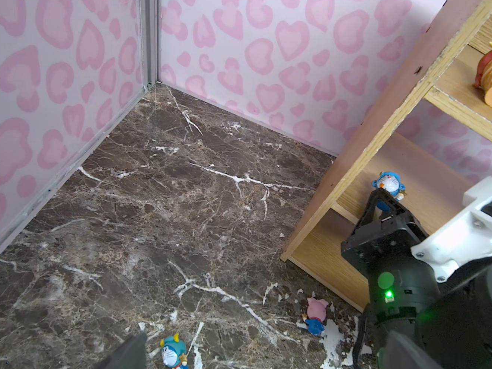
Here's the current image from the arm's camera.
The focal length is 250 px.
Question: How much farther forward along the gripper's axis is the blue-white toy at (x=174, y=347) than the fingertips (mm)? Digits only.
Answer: 136

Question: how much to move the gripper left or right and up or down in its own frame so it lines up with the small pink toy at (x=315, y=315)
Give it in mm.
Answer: right 77 / down 230

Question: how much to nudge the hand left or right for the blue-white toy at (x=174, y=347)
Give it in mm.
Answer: left 112

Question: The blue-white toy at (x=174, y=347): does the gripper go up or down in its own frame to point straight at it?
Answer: down

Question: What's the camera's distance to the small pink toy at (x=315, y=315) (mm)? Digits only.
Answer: 388

